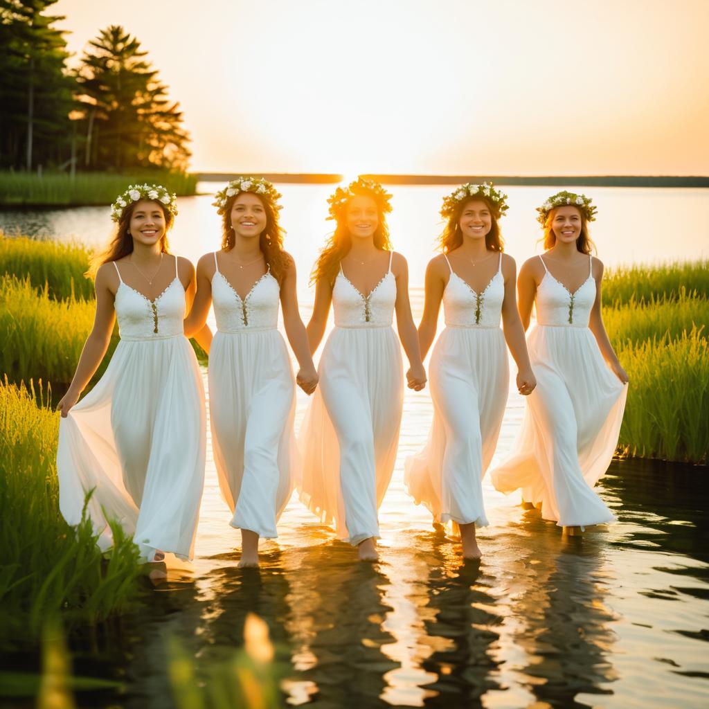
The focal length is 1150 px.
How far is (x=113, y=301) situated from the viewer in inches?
289

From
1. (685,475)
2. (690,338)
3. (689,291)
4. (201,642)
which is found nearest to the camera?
(201,642)

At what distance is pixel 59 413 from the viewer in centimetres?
784

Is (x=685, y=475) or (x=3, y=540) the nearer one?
(x=3, y=540)

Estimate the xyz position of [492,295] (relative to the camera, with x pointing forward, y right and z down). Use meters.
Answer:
(7.82, 0.94, -0.40)

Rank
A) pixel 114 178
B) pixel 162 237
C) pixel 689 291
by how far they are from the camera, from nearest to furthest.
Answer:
pixel 162 237
pixel 689 291
pixel 114 178

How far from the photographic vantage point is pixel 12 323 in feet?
48.0

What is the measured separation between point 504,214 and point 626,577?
2.67 metres

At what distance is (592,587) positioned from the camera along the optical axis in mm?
6852

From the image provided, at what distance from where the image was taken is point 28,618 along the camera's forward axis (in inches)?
229

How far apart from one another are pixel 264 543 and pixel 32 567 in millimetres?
2303

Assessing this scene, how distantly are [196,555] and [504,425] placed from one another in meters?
5.45

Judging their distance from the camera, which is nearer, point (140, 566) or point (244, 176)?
point (140, 566)

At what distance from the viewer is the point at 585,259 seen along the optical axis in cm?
855

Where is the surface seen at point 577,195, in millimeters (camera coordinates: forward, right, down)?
(8656, 1684, -1198)

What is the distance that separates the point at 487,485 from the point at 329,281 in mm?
3028

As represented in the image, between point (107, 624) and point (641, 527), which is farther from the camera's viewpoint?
point (641, 527)

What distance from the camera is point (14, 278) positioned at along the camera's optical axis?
17.3 meters

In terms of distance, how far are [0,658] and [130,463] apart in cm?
184

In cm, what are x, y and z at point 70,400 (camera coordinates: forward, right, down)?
(710, -176, 28)

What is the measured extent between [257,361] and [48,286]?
1369cm

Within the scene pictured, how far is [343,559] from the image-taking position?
24.6 ft

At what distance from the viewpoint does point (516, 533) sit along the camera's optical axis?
8188 millimetres
